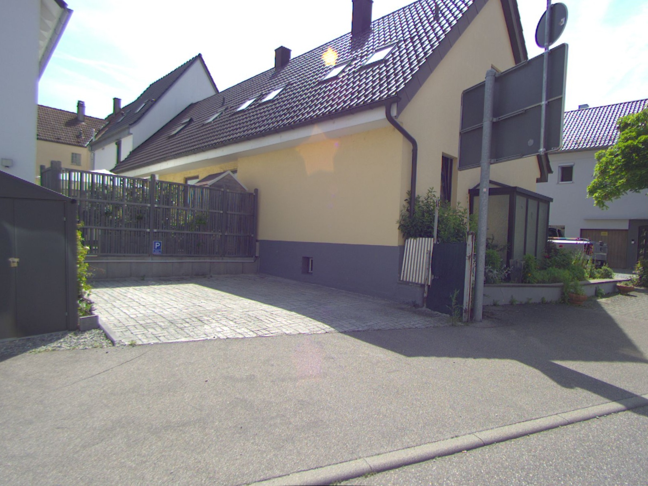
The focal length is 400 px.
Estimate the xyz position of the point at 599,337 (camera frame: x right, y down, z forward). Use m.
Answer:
(4.23, 1.40, 6.06)

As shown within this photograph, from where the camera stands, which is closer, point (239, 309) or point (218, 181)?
point (239, 309)

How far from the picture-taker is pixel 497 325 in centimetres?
664

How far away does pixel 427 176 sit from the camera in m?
8.96

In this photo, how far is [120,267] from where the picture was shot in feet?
30.7

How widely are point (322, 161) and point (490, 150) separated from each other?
13.4 ft

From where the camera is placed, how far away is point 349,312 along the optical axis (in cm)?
675

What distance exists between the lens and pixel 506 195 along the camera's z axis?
9.50m

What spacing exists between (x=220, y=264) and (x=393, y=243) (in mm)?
5178

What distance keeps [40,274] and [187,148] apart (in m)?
9.60

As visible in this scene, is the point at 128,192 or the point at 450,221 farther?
the point at 128,192

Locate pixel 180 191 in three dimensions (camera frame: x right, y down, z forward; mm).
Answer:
(-3657, -1256, 10249)

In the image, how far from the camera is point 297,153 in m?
10.5

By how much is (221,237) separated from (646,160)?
1287 centimetres

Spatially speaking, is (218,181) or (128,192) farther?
(218,181)

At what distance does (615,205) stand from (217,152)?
21628 millimetres

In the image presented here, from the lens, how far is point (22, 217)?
4738 millimetres

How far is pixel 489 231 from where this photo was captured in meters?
9.62

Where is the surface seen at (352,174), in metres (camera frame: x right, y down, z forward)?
(0.64, -1.50, 9.06)

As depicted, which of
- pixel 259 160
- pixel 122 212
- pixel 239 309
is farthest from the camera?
pixel 259 160

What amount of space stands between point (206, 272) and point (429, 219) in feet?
19.8

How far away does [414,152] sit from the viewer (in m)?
8.59

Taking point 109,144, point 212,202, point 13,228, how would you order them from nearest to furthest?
point 13,228
point 212,202
point 109,144
